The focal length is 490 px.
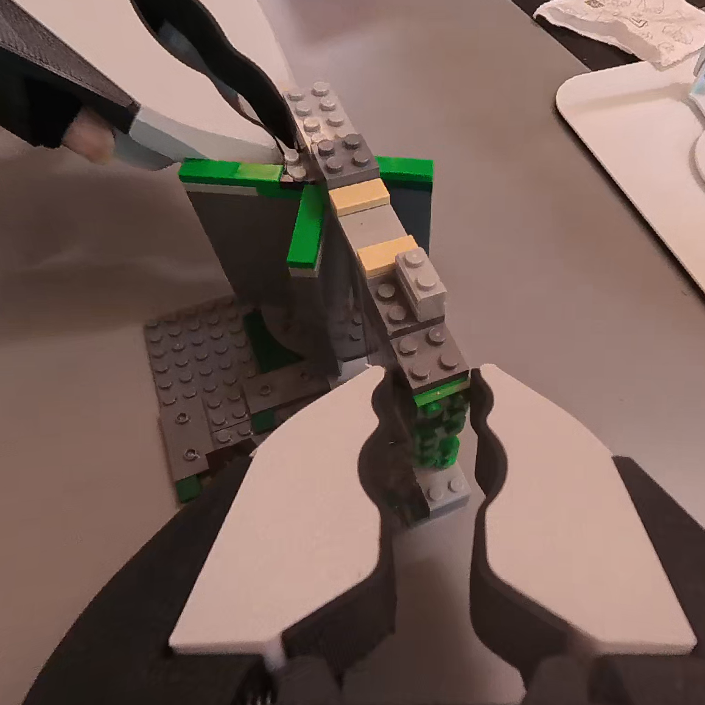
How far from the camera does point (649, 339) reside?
0.674 ft

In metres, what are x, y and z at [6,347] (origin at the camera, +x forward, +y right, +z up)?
(0.239, -0.143, -0.001)

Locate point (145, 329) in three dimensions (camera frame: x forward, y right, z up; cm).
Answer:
(23.4, -8.7, 0.8)

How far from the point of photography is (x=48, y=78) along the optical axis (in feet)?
0.498

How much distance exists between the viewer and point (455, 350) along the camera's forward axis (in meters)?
0.124

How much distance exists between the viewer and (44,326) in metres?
0.243

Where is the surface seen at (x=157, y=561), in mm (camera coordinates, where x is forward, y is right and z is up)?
(76, -28, -32)

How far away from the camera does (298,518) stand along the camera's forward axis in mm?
81

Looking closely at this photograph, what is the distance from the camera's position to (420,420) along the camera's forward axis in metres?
0.132

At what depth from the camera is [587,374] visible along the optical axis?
0.200 metres

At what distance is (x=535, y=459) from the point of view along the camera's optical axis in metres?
0.087

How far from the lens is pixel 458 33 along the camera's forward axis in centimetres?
34.5
